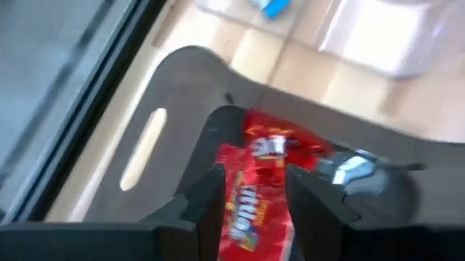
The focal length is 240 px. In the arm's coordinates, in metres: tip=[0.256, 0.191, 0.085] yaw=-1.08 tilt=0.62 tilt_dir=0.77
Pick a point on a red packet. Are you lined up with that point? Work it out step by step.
Red packet: pixel (251, 192)
Spot straight below the gripper: (266, 180)
Offset right in the image ~ -0.011 m
Offset up in the image ~ -0.009 m
Image right, in the arm's axes = (cos(yaw), sin(yaw)) = (cos(-1.08), sin(-1.08)) = (0.471, -0.882)
Image up, in the arm's axes = (-sin(yaw), cos(yaw)) = (0.882, 0.471)
Move = offset right * image right + offset up * image up = -0.011 * (0.471, -0.882) + (-0.009) * (0.882, 0.471) = (-0.013, 0.005) m
Target = tip + move = (0.256, 0.191) + (-0.013, 0.005) = (0.243, 0.196) m
Distance to move = sqrt((-0.013)**2 + 0.005**2) = 0.014 m
Lined up (within 0.02 m)? 0.014 < 0.02, so yes
